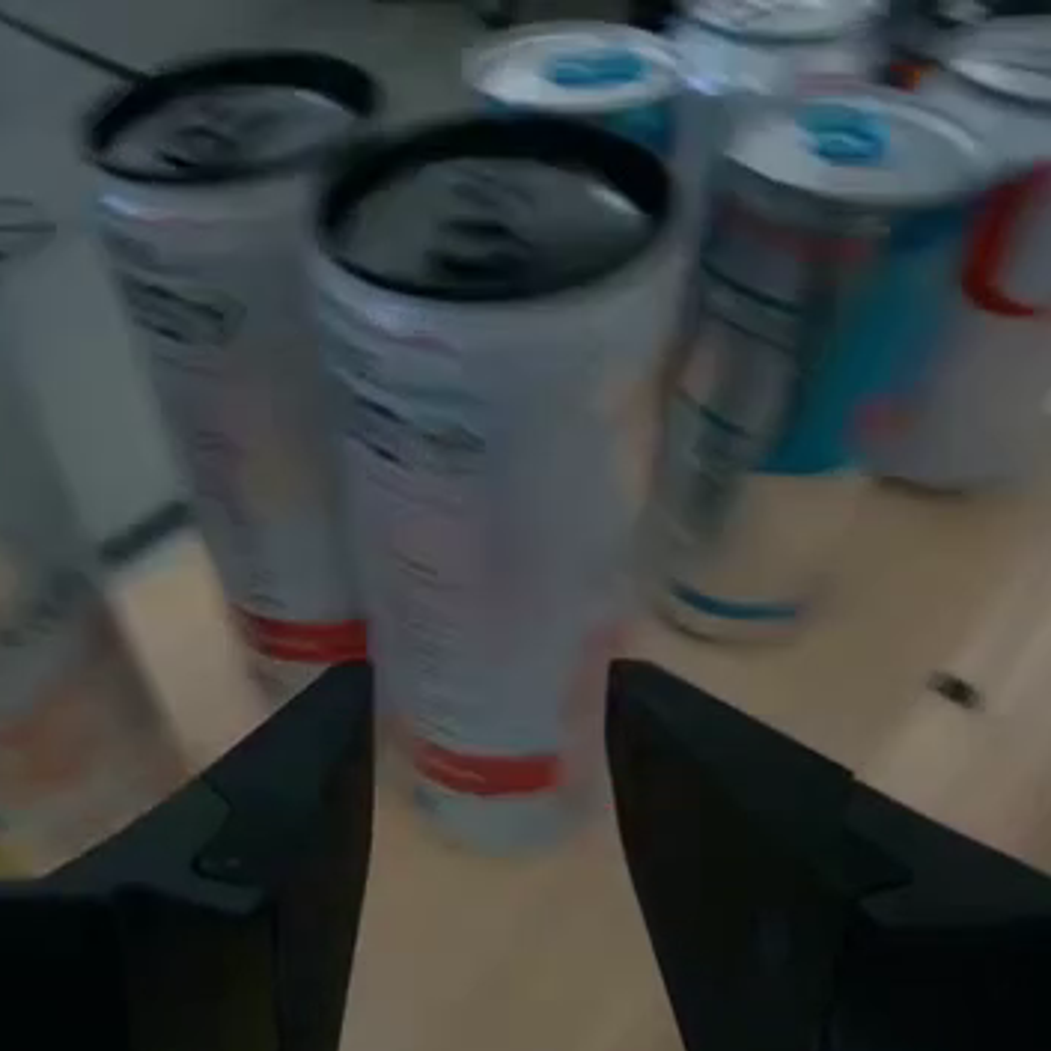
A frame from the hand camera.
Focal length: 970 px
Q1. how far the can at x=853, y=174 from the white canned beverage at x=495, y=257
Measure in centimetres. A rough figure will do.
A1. roughly 9 cm

